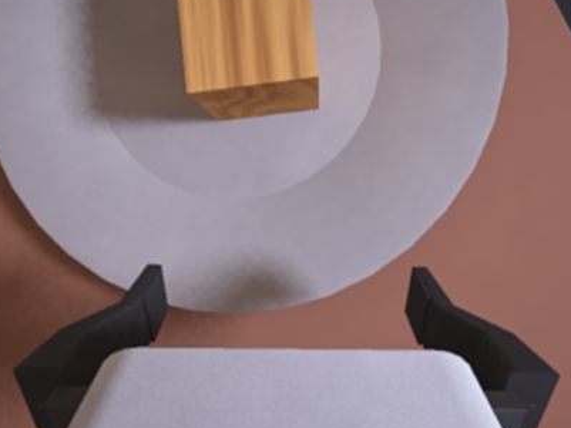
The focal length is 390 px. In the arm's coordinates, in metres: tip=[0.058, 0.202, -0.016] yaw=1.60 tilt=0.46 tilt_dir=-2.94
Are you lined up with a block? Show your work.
Block: pixel (247, 23)
Going straight down, the gripper lands at: (293, 272)
Gap right in the image ≈ -0.016 m
Gap up in the image ≈ 0.101 m
Image right, in the arm's axes = (cos(yaw), sin(yaw)) = (cos(1.60), sin(1.60)) = (-0.029, 1.000)
Image up, in the arm's axes = (-sin(yaw), cos(yaw)) = (-1.000, -0.029)
Move = gap right · image right + gap up · image up = -0.016 · (-0.029, 1.000) + 0.101 · (-1.000, -0.029) = (-0.101, -0.019) m
New position = tip + move = (0.058, 0.202) + (-0.101, -0.019) = (-0.043, 0.183) m
Distance to move = √((-0.101)² + (-0.019)²) = 0.103 m
Lined up (within 0.02 m)? 0.103 ≥ 0.02, so no
